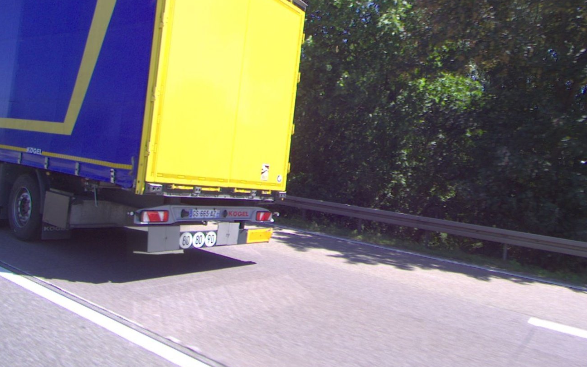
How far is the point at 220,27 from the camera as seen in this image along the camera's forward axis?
4.62 metres

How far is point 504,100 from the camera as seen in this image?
11.3 m

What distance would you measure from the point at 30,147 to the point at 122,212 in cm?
214

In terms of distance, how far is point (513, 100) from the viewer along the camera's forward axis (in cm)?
1097

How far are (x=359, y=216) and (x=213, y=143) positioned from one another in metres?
8.11

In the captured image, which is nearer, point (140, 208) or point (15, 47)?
point (140, 208)

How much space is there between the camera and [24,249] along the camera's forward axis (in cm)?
651

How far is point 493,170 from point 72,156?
9.21 metres

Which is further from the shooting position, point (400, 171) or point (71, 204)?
point (400, 171)

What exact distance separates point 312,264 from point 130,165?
3.46 meters

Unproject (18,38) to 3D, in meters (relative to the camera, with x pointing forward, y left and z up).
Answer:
(7.30, 4.20, 2.14)

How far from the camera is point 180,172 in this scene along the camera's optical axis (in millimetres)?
4779

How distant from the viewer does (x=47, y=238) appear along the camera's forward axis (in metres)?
6.52

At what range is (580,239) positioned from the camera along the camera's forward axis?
9.70 m

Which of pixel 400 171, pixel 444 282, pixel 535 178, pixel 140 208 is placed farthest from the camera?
pixel 400 171

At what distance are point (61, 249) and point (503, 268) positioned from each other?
8276mm

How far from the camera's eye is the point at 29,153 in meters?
6.82

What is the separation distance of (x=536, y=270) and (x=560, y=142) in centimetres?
318

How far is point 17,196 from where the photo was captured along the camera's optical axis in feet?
23.6

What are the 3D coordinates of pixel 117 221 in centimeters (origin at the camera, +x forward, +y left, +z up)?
(572, 215, -45)

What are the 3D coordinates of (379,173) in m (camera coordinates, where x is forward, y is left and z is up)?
(13.30, -2.62, 0.29)

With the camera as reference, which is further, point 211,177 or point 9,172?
point 9,172

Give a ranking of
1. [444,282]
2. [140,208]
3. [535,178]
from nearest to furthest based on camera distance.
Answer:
[140,208] → [444,282] → [535,178]
